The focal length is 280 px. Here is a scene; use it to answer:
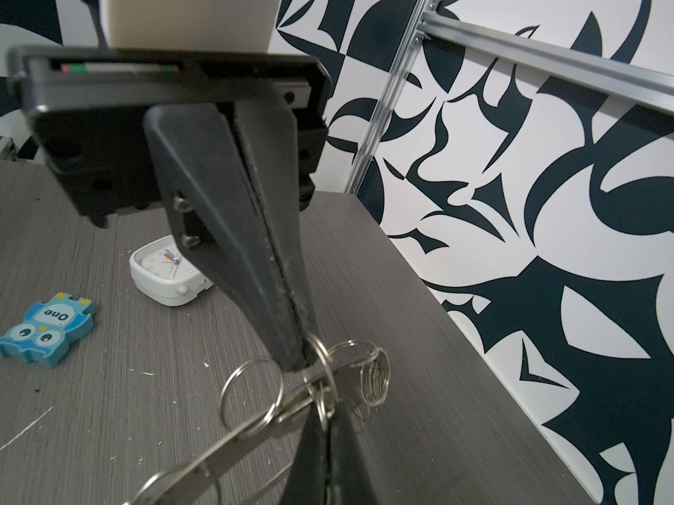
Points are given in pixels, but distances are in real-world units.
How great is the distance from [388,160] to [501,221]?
334mm

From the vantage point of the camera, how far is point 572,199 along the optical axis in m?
0.439

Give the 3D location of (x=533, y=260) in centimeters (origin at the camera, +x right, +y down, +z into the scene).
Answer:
(32.6, 1.3, 48.0)

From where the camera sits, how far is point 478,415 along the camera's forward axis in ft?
1.367

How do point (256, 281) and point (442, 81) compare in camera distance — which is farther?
point (442, 81)

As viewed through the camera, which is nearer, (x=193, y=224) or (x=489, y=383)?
(x=193, y=224)

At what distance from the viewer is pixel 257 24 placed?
98 mm

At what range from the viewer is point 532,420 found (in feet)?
1.555

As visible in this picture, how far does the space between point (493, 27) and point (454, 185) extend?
265 millimetres

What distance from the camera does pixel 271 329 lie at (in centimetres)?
8.4

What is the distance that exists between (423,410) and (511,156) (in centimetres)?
42.4

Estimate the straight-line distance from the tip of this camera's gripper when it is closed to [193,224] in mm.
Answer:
81

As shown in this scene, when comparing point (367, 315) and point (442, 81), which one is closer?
point (367, 315)

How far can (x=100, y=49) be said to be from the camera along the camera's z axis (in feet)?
0.276

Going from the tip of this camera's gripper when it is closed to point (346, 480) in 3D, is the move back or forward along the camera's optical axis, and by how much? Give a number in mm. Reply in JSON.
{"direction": "back", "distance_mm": 33}

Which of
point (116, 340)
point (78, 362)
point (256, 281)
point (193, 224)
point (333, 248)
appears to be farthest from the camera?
point (333, 248)

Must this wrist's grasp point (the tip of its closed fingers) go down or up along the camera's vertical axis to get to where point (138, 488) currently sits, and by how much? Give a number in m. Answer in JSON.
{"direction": "down", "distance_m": 0.135}

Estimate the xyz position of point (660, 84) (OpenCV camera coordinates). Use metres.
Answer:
(0.377, -0.184, 0.347)

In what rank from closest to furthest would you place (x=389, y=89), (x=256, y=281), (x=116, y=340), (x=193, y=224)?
1. (x=256, y=281)
2. (x=193, y=224)
3. (x=116, y=340)
4. (x=389, y=89)

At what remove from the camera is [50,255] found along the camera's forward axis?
1.150 ft

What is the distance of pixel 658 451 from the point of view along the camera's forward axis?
36.5 centimetres

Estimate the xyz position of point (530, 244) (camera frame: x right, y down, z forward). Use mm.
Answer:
(323, -12, 485)

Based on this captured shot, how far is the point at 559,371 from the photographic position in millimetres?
449

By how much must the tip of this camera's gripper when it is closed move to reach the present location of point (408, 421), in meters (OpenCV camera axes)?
(0.096, 0.154, 0.275)

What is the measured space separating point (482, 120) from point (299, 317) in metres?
0.602

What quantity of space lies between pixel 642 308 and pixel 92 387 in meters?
0.647

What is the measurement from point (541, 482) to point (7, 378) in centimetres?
61.0
